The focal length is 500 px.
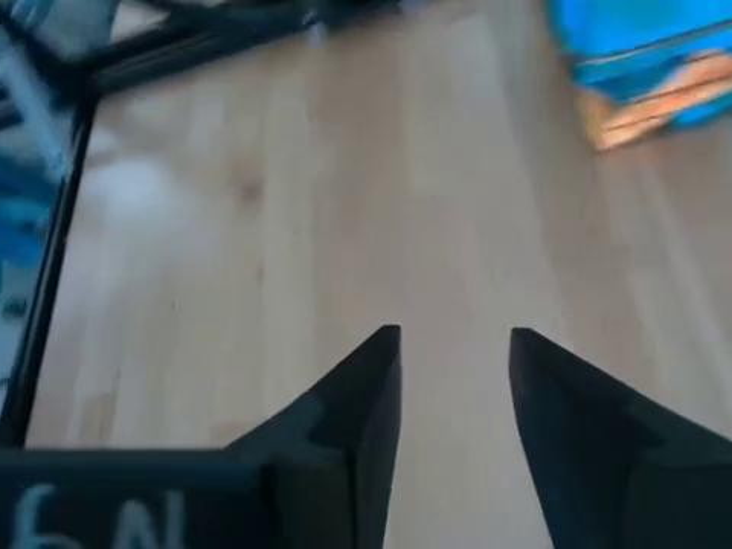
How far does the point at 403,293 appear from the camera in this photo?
39.0cm

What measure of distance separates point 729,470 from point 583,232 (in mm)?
343

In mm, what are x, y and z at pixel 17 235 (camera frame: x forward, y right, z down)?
(567, -374, -42)

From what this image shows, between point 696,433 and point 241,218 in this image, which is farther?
point 241,218

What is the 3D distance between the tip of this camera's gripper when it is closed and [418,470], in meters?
0.25

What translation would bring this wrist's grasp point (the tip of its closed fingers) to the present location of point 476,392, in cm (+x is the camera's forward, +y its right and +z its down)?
(23.2, 5.7, 6.4)

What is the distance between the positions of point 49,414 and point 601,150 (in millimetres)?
528

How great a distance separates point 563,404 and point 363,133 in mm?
425

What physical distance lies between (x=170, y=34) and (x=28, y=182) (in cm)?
23.6

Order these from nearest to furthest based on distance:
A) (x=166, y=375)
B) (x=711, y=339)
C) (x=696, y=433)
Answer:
(x=696, y=433) → (x=711, y=339) → (x=166, y=375)

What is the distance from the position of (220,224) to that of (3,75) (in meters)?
0.31

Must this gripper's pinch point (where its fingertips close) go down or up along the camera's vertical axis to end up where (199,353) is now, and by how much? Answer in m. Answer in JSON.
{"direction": "down", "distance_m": 0.049}

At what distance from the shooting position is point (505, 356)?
34.3cm

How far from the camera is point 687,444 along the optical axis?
2.30 inches

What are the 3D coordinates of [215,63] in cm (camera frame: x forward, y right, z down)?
(59.3, -17.3, -24.6)

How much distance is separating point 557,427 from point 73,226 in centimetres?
60.1

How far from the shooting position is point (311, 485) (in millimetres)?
46

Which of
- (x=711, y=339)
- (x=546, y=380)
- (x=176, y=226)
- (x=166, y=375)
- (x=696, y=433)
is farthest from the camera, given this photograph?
(x=176, y=226)

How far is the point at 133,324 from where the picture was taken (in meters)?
0.48

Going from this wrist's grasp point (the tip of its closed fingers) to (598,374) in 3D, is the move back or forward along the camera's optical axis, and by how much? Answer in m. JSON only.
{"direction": "back", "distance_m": 0.027}

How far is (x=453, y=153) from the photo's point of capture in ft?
1.40

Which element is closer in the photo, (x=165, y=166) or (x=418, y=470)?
(x=418, y=470)

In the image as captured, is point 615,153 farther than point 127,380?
No

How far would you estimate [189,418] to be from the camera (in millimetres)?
415

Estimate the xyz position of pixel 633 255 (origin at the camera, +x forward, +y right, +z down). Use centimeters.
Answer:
(33.7, 19.1, -1.4)

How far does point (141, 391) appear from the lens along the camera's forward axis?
44.4cm

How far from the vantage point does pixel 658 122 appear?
0.35m
